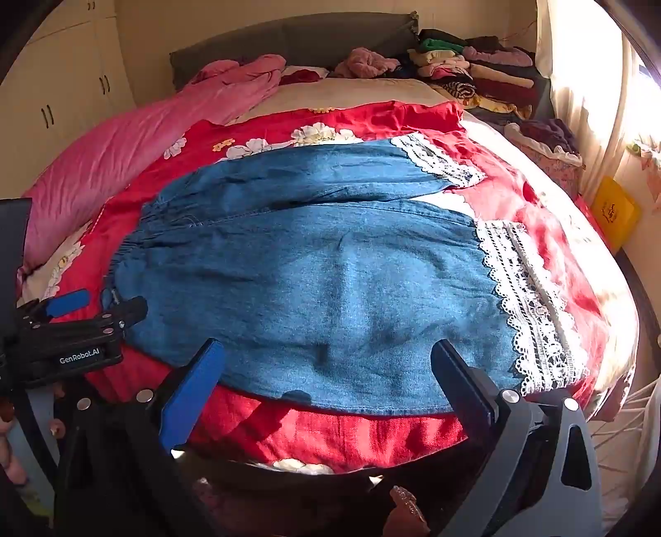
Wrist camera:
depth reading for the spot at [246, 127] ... 54.7 centimeters
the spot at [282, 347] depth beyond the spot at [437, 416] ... 4.3 centimeters
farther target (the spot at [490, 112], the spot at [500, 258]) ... The spot at [490, 112]
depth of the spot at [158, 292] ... 22.5 centimeters
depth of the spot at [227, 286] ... 22.7 centimeters
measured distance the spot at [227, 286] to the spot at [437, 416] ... 21.0 centimeters
